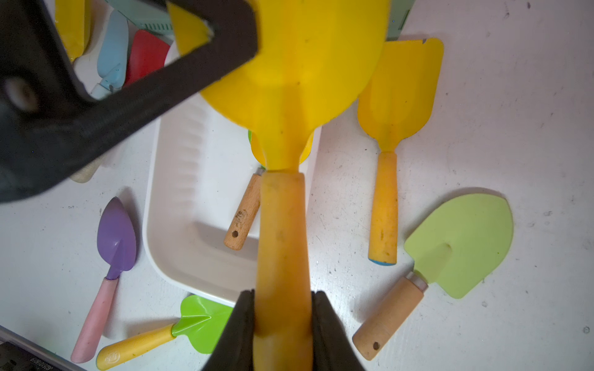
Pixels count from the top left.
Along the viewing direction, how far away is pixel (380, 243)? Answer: Roughly 0.198m.
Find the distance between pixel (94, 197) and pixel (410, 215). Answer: Estimated: 0.429m.
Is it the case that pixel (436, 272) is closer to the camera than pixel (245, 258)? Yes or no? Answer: Yes
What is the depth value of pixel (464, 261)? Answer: Roughly 0.206m from the viewpoint.
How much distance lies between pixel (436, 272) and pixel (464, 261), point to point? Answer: Roughly 0.027m in a straight line.
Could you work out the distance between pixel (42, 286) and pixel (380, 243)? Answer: It comes to 0.519m.
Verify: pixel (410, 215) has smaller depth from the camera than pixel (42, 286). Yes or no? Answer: Yes
